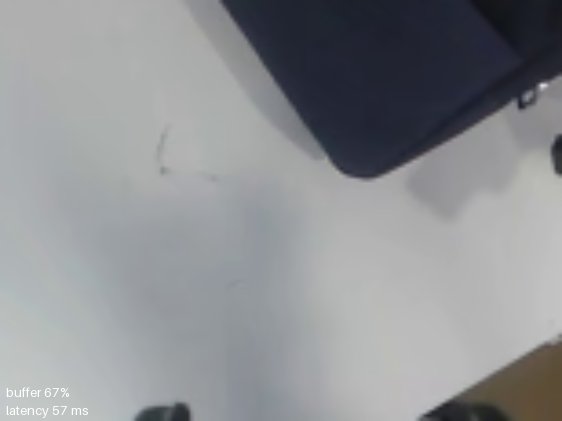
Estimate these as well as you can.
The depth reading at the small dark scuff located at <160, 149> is 0.392 meters.
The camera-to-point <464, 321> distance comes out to 0.427 meters.
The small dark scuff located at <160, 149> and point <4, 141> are 0.063 meters apart.
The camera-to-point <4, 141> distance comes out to 0.374 meters.
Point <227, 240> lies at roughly 0.397 meters from the camera.
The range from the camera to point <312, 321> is 0.404 meters.
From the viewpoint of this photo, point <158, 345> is 0.383 meters away.
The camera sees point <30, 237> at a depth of 0.373 meters.
